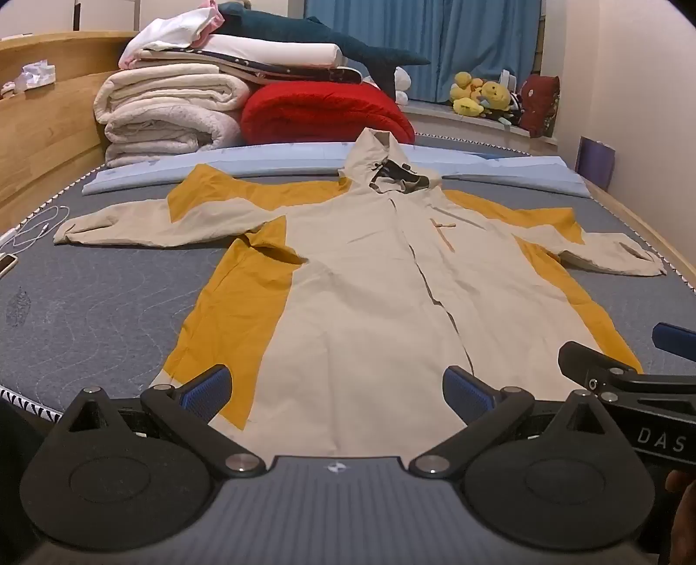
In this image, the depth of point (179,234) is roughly 55.6 cm.
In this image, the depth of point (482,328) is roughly 37.3 cm.
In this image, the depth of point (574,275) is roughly 52.4 cm.
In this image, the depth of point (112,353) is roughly 33.6 cm.
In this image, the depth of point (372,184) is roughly 73.4 cm.
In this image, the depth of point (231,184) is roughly 64.6 cm.
